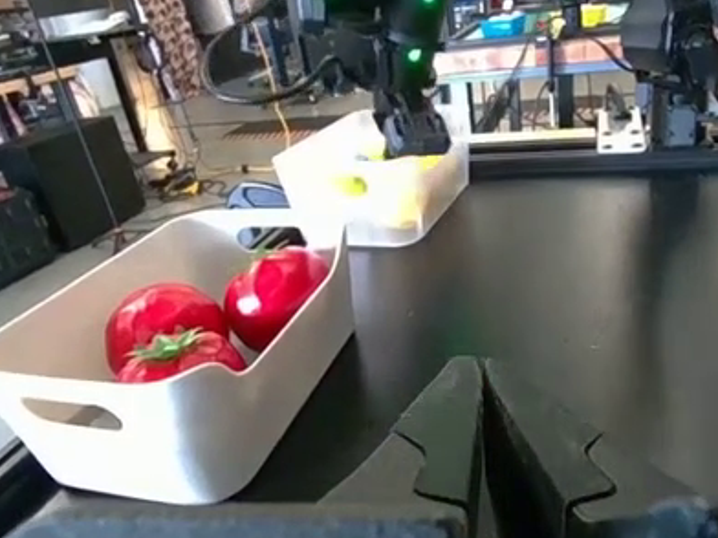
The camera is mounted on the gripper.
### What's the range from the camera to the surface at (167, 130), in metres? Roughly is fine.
Roughly 4.12 m from the viewpoint.

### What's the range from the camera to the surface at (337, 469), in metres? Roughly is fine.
Roughly 0.30 m from the viewpoint.

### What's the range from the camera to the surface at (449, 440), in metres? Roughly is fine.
Roughly 0.07 m from the viewpoint.

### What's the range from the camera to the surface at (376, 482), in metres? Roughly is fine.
Roughly 0.06 m from the viewpoint.

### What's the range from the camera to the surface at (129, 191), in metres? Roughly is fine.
Roughly 3.50 m from the viewpoint.

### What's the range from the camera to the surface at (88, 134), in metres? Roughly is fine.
Roughly 3.29 m from the viewpoint.

